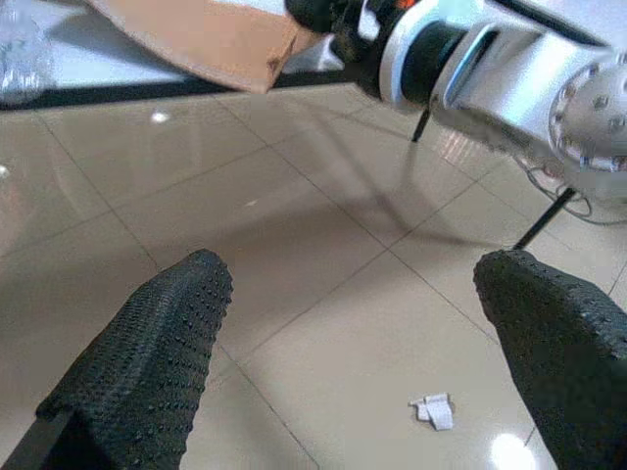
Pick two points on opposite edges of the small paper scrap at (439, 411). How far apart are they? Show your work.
Real size ≈ 7.1 cm
Edges: (417, 415), (451, 410)
Size in pixels = √((451 - 417)² + (415 - 410)²) = 34 px
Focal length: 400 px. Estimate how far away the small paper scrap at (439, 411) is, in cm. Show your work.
Depth = focal length × real size / size in pixels = 400 × 7.1 / 34 = 83.5 cm
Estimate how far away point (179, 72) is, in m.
0.28
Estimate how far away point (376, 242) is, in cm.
103.6
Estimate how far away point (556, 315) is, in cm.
7.3
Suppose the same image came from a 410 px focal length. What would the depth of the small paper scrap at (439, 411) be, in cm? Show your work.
Depth = focal length × real size / size in pixels = 410 × 7.1 / 34 = 85.6 cm
